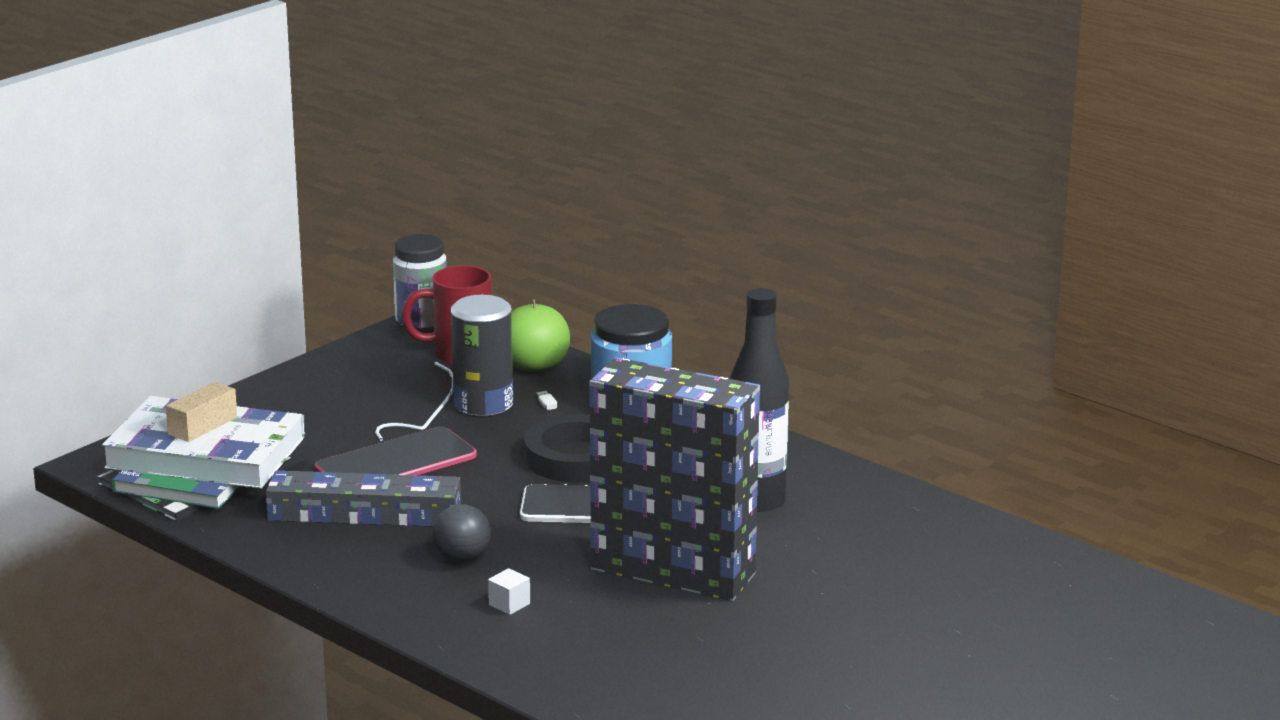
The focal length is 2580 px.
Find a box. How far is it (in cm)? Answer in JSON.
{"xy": [360, 498], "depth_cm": 261.2}
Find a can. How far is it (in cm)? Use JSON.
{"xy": [482, 355], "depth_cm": 280.9}
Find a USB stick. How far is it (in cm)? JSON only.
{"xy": [546, 400], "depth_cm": 286.6}
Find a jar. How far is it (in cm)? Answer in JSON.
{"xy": [416, 275], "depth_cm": 301.8}
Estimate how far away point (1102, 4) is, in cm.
428.0
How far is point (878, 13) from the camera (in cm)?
660.2
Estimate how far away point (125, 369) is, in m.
3.15
